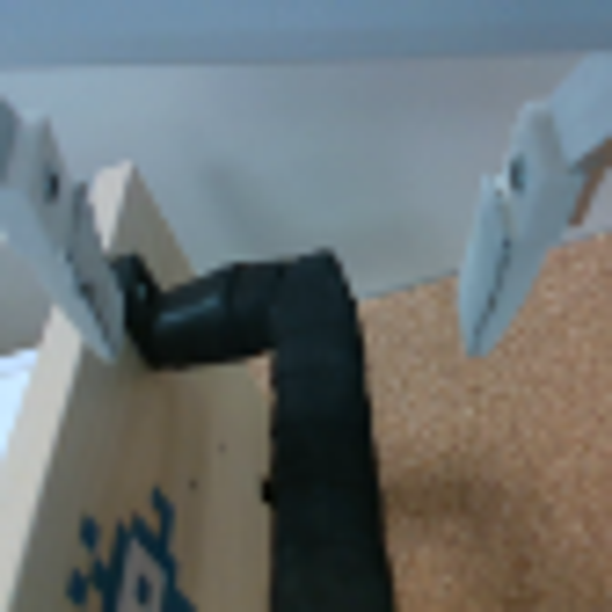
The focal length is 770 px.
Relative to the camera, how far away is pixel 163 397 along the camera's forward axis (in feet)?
0.920

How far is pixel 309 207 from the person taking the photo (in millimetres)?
434

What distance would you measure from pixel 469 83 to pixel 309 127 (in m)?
0.084

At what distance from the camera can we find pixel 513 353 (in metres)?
0.414

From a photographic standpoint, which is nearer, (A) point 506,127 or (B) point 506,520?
(B) point 506,520

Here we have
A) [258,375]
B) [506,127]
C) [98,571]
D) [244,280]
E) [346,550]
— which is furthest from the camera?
[258,375]

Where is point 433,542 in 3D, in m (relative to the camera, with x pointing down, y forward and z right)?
(0.108, 0.351, 0.055)

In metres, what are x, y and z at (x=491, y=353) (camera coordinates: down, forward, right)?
(0.025, 0.419, 0.097)

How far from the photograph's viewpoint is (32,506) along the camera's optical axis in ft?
0.625

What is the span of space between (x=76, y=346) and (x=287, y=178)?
214 mm

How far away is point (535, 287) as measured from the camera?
443mm

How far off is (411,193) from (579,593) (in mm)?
221

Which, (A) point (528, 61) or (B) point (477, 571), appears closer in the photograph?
(B) point (477, 571)

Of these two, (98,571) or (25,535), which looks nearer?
(25,535)

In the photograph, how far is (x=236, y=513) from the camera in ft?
1.072

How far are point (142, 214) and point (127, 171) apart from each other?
18mm

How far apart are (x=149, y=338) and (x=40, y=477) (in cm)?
7.7

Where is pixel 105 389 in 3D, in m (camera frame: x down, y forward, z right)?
(0.026, 0.239, -0.065)

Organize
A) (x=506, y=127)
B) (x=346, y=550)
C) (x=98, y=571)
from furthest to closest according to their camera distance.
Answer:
(x=506, y=127) > (x=98, y=571) > (x=346, y=550)

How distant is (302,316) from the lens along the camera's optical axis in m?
0.238

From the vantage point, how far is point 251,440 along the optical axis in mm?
372

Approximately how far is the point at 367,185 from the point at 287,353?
0.713 feet

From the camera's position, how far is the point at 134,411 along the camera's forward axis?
255 mm
